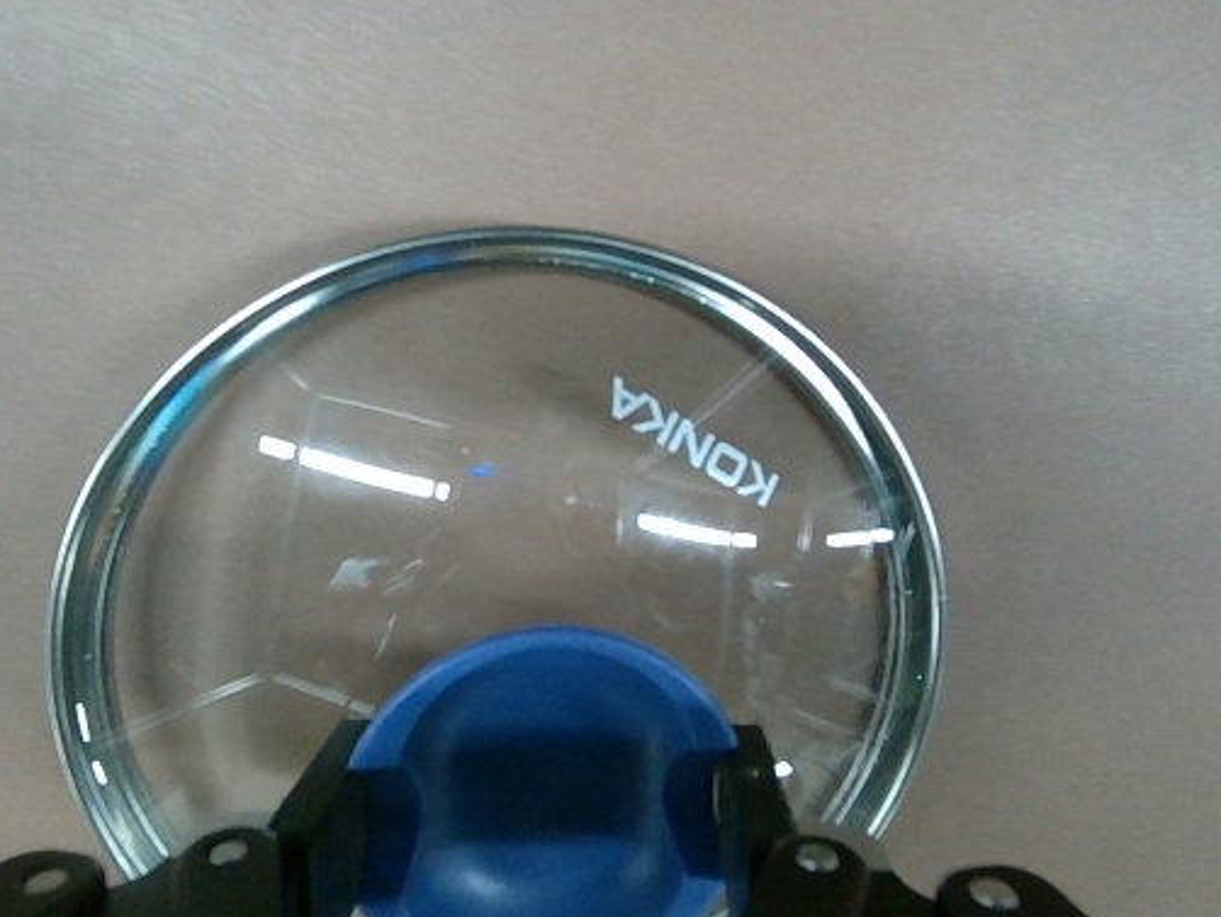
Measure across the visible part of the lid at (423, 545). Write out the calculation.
Physical span ~ 16.7 cm
Edges: (59, 567), (930, 515)
Span in pixels = sqrt((930 - 59)**2 + (567 - 515)**2) = 873 px
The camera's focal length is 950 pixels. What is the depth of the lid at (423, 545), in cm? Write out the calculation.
Depth = focal length * physical span / span in pixels = 950 * 16.7 / 873 = 18.2 cm
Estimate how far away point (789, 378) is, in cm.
18.2
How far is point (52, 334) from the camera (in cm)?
17.7
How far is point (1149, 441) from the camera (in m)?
0.199
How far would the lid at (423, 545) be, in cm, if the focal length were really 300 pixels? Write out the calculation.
Depth = focal length * physical span / span in pixels = 300 * 16.7 / 873 = 5.7 cm
